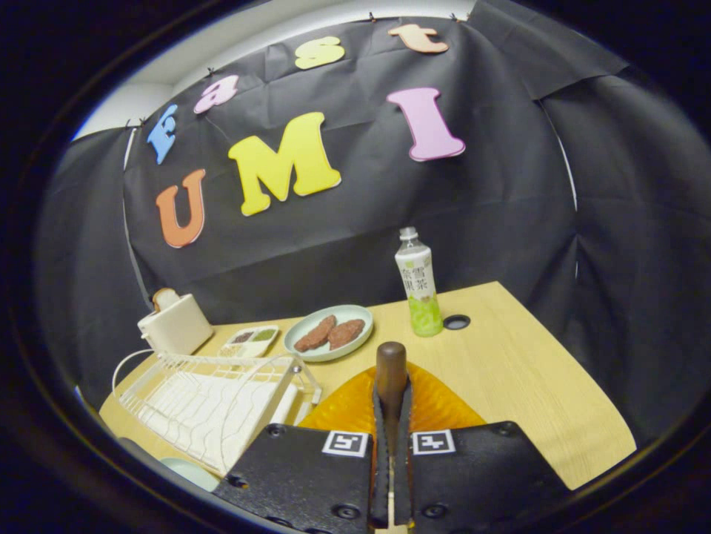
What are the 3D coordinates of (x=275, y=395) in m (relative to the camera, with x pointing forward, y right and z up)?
(0.228, -0.101, -0.168)

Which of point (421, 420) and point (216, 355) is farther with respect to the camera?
point (216, 355)

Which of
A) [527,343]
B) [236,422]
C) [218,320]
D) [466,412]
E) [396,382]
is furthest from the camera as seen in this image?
[218,320]

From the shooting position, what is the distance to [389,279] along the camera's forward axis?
693mm

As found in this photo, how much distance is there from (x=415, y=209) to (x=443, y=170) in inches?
6.18

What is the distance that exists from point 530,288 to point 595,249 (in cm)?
27.7

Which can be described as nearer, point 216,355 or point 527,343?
point 527,343

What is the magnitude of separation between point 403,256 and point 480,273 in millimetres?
401

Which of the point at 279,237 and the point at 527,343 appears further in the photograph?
the point at 279,237

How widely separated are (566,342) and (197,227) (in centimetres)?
149.3

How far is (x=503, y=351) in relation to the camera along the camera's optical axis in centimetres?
29.3

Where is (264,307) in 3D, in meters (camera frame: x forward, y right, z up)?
(0.779, -0.320, -0.156)

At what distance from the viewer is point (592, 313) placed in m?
0.455

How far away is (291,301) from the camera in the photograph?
0.758 metres

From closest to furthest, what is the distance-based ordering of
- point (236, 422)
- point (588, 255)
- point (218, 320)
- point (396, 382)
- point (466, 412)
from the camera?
point (466, 412) < point (396, 382) < point (236, 422) < point (588, 255) < point (218, 320)

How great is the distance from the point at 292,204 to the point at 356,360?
533 millimetres

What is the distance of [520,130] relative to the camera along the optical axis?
1.557 ft

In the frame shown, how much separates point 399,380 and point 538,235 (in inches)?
28.75

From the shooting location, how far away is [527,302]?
635 millimetres

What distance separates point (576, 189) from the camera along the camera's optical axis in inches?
17.19

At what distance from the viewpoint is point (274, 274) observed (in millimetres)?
743

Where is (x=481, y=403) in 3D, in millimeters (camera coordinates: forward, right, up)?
(213, 145, -191)

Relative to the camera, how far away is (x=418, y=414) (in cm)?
8.2
